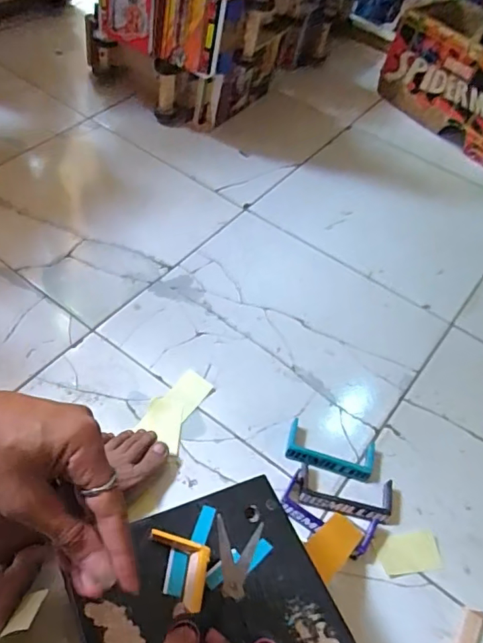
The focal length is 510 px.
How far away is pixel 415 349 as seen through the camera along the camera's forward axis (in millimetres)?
804

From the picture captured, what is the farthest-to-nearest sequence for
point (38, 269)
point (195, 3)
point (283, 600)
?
point (195, 3)
point (38, 269)
point (283, 600)

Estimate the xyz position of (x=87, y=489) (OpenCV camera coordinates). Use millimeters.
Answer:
(-84, 92, 256)

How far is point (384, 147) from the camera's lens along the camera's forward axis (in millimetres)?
1139

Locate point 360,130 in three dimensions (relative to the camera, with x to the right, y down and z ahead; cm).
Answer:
(23.1, -38.6, 116.9)

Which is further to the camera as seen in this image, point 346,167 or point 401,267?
point 346,167

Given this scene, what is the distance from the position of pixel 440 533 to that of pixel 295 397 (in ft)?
0.77

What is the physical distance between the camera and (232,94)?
1073mm

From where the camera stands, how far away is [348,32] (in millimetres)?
1428

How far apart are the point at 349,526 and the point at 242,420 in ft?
0.59

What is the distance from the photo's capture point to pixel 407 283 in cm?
89.1

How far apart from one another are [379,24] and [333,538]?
130.4cm

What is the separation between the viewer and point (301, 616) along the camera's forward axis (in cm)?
40.7

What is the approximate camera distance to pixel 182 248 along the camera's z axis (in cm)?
86.1

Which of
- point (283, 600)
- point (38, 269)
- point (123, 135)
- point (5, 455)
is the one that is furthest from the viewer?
point (123, 135)

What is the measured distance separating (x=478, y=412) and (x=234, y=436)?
342 millimetres

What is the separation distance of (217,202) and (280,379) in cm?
38.3

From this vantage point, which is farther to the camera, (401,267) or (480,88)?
(480,88)

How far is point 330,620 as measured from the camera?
411 millimetres

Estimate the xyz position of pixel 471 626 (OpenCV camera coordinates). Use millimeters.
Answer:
(240, 329, 558)

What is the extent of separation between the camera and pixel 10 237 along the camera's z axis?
2.608 feet

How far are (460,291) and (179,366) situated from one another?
48.8cm
